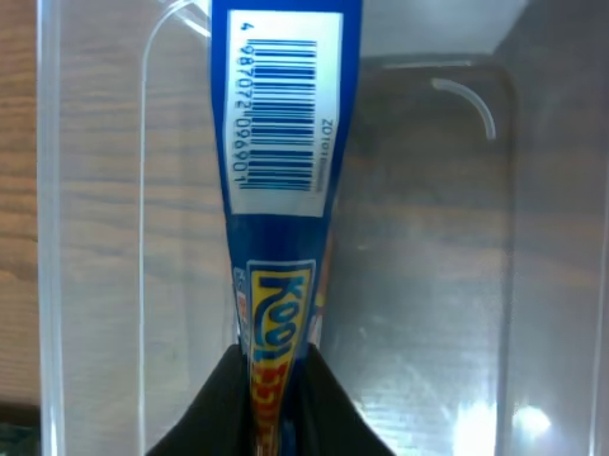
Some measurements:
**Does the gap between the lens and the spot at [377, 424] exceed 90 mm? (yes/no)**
yes

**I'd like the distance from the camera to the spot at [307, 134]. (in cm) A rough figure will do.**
7 cm

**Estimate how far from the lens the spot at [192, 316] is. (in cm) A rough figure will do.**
19 cm

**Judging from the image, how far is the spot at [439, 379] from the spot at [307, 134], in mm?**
142 mm

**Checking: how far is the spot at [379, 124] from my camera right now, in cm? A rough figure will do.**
17 cm

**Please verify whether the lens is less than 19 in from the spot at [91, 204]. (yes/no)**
yes

